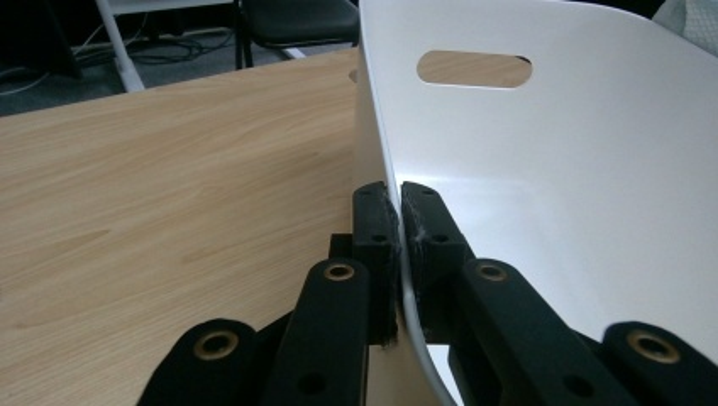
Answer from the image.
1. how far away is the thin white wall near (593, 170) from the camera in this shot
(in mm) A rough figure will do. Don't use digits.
two hundred sixty-two millimetres
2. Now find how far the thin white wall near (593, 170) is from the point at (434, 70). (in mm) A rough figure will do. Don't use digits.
two hundred ninety-three millimetres
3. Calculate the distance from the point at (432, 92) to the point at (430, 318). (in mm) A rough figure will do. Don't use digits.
two hundred eight millimetres
